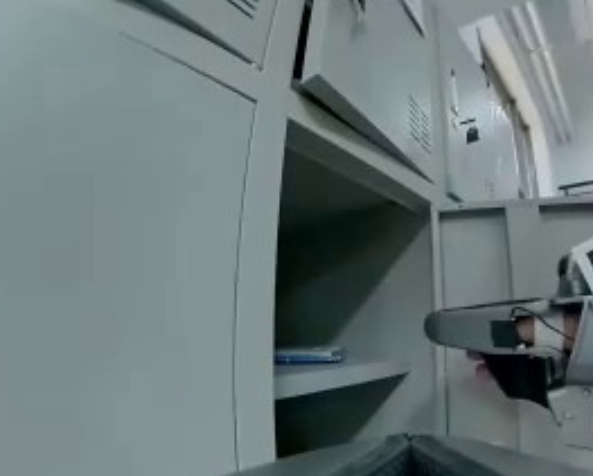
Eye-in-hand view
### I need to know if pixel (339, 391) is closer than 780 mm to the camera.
Yes.

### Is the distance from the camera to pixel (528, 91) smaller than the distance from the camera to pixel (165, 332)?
No.

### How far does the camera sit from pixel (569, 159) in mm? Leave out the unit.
3809

